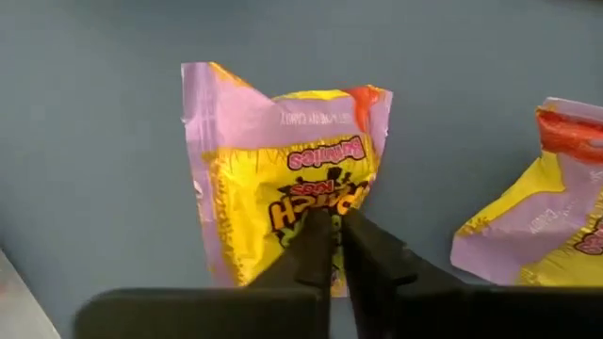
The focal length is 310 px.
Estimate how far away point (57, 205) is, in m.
0.137
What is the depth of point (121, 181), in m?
0.131
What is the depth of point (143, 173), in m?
0.129
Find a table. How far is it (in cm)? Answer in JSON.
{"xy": [86, 113], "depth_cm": 13.8}
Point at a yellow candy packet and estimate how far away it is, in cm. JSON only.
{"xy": [287, 184], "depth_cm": 9.1}
